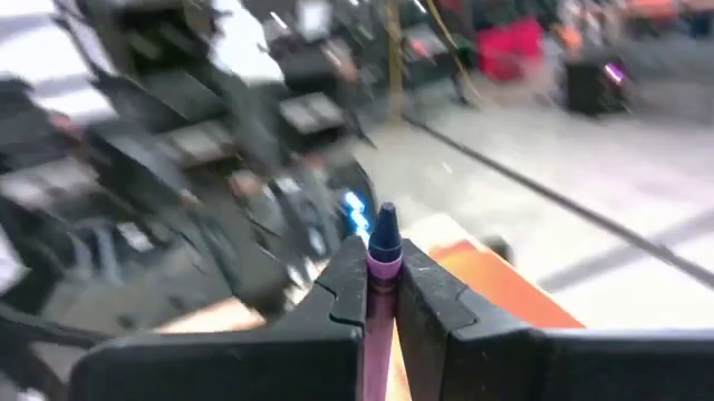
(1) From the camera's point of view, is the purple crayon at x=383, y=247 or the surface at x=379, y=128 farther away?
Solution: surface at x=379, y=128
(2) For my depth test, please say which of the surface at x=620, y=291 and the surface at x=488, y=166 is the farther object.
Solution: surface at x=488, y=166
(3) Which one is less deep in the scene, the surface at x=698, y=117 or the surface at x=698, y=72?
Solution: surface at x=698, y=117
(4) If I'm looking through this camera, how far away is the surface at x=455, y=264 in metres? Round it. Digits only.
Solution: 0.5
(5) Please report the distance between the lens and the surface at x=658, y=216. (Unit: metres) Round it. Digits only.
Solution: 1.8
